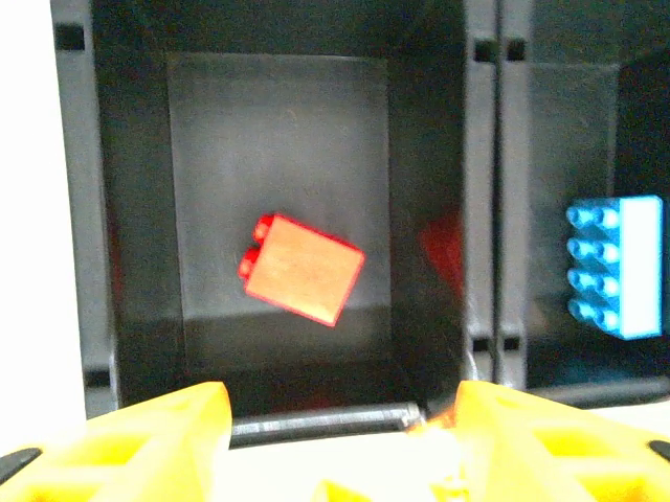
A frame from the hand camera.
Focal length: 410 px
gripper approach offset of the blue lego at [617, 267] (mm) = 99
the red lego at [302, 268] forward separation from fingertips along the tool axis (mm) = 74
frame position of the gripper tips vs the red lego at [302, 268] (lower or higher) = lower
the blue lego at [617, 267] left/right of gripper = right
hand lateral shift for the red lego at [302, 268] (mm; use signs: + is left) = +15
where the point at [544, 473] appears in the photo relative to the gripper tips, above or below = below
